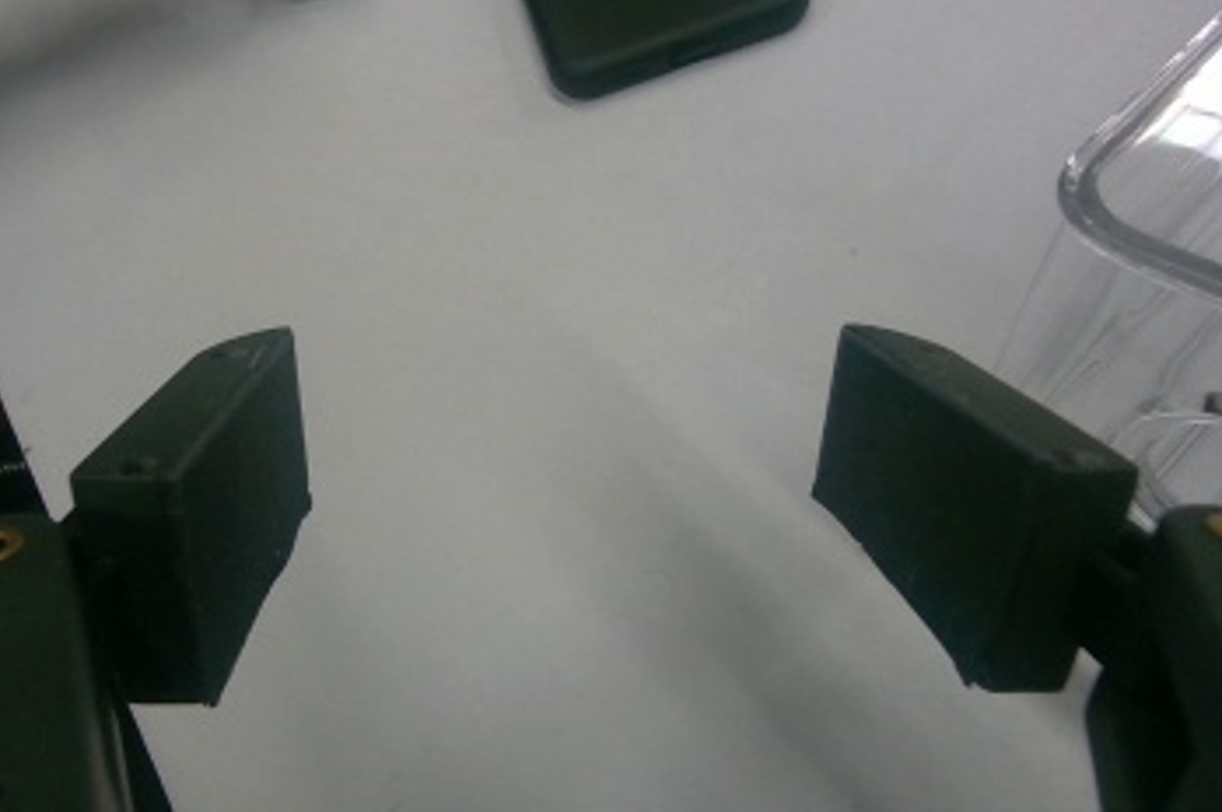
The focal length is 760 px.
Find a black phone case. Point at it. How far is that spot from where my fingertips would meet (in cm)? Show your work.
Where the fingertips would meet: at (570, 436), depth: about 11.2 cm
Black phone case: at (628, 26), depth: about 22.3 cm
Ahead = object depth - fingertip depth = 22.3 - 11.2 = 11.1 cm
Right of the fingertips: about 2.6 cm
Down from the fingertips: about -11.4 cm
Total distance = sqrt(ahead^2 + right^2 + down^2) = sqrt(11.1^2 + 2.6^2 + (-11.4)^2) = 16.1 cm
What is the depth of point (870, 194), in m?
0.181
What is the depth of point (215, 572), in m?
0.077
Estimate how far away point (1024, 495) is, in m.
0.070
